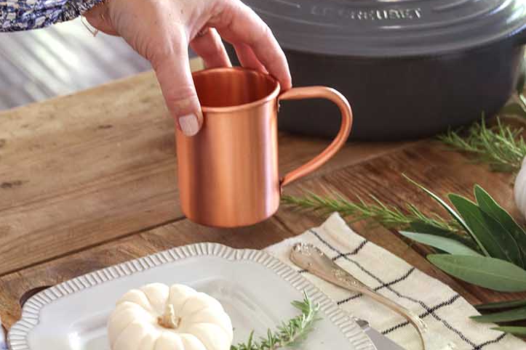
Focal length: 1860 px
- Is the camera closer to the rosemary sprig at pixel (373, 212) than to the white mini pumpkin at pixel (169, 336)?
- No
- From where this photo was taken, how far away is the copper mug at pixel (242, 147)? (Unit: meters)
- Approx. 1.296 meters
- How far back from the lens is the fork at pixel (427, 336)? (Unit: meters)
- Approx. 1.231 meters
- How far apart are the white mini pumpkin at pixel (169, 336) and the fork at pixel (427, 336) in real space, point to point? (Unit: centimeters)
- Approx. 19.5 centimeters
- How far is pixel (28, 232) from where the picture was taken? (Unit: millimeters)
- Approx. 1375 millimeters
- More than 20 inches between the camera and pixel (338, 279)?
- Yes
